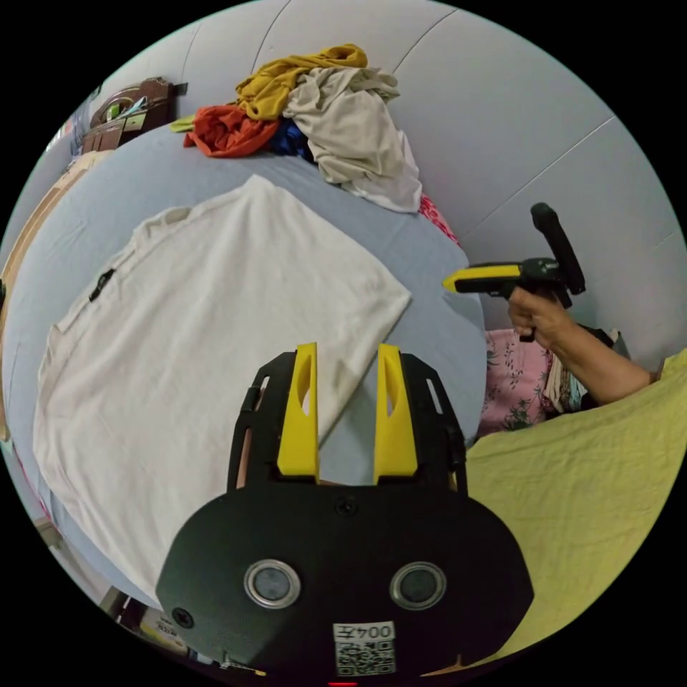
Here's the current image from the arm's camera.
How far off is the spot at (181, 337) from whoever took this picture? Roughly is fine. Reply in plain English.
The range from the camera to the spot at (181, 337) is 22 centimeters.

By what amount is the spot at (218, 314) deeper than the spot at (282, 492)? Roughly is fine. Reply in plain English.
With the spot at (282, 492) set to zero depth, the spot at (218, 314) sits at 20 centimeters.

Looking at this photo, what's the depth of the spot at (200, 368)? Roughly is fine. Reply in plain English.
As far as I can tell, the spot at (200, 368) is 22 centimeters from the camera.

Which has the larger depth value, the spot at (213, 247) or the spot at (391, 255)? Reply in plain English.
Between the spot at (213, 247) and the spot at (391, 255), the object deeper in the scene is the spot at (391, 255).

What is the direct line distance between the spot at (200, 368) and the spot at (213, 247)? Roughly is fine. Reply in plain English.
From the spot at (200, 368) to the spot at (213, 247) it is 20 centimeters.

Can you tell how far the spot at (210, 301) is from the camera? Roughly is fine. Reply in plain English.
Looking through the camera, the spot at (210, 301) is about 24 centimeters away.

Measure how far the spot at (282, 492) and the spot at (218, 314) are from each other. Roughly is fine. Reply in plain English.
As the crow flies, the spot at (282, 492) to the spot at (218, 314) is 27 centimeters.

